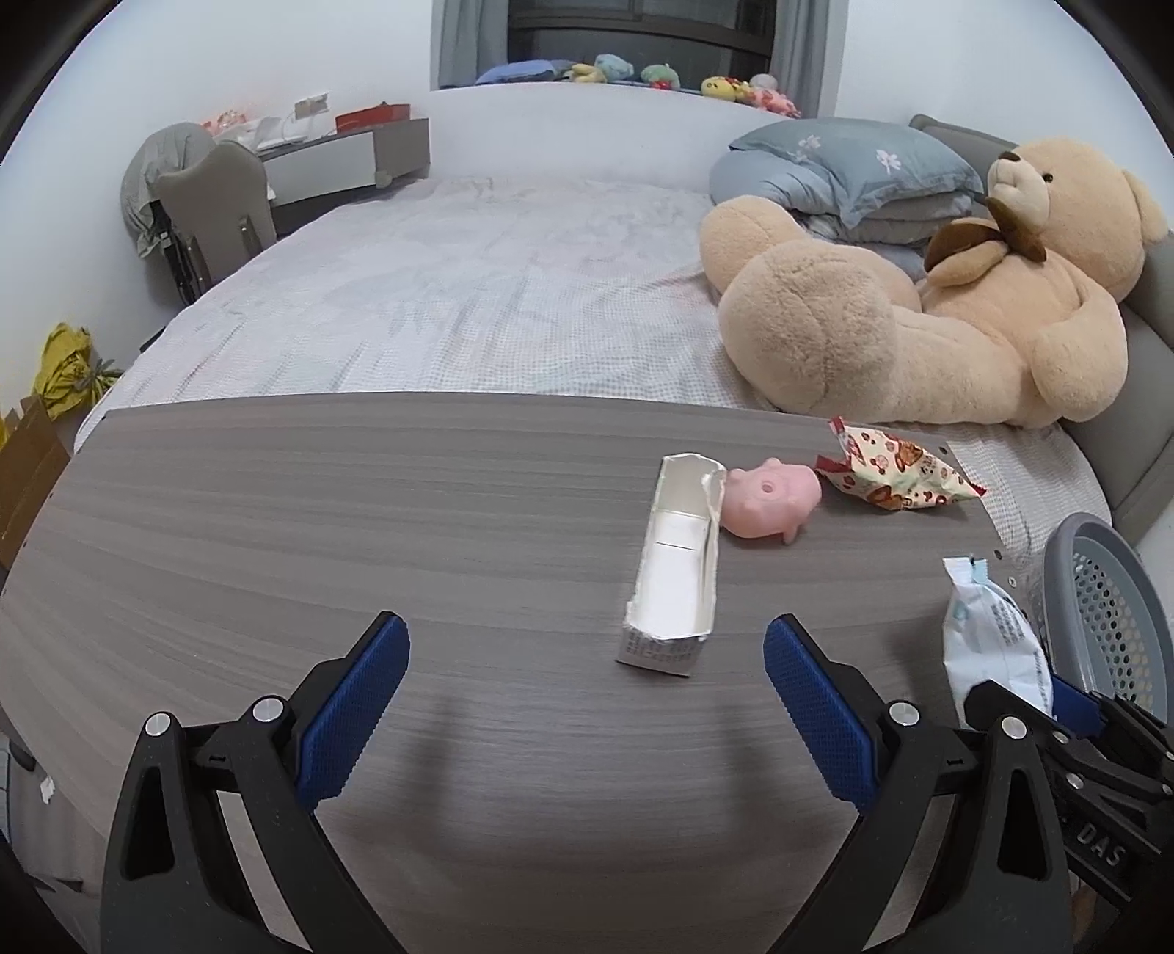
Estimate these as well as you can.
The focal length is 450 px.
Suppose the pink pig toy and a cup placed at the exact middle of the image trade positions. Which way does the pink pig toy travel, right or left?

Left

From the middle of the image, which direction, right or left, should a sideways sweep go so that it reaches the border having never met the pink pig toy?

Left

